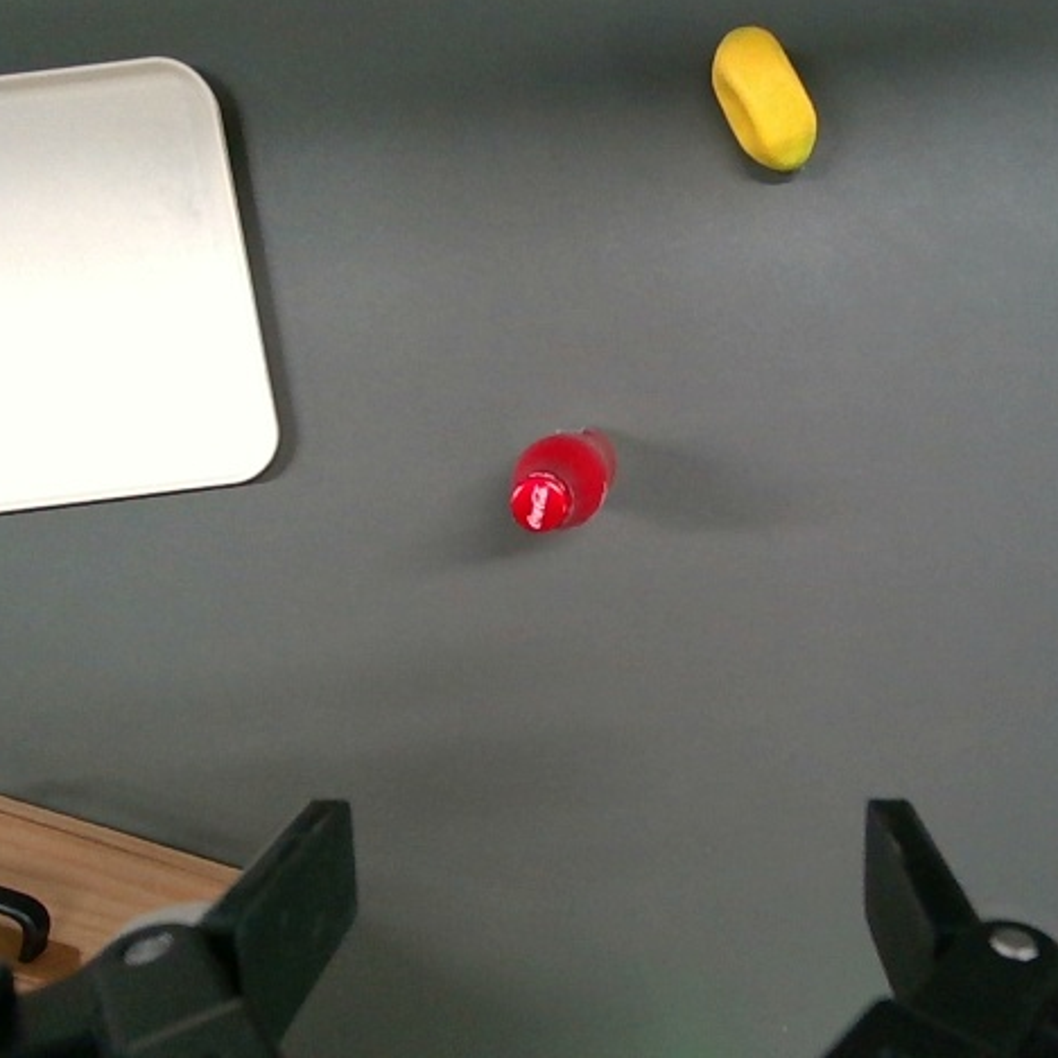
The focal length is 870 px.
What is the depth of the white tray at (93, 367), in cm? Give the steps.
Actual span ≈ 27.6 cm
Edge pixels: (51, 71), (102, 497)
Span in the image = √((102 - 51)² + (497 - 71)²) = 429 px
Depth = focal length · actual span / span in the image = 870 · 27.6 / 429 = 56.0 cm
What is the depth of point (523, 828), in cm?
64.0
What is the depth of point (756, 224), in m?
0.575
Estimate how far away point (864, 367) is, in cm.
58.8
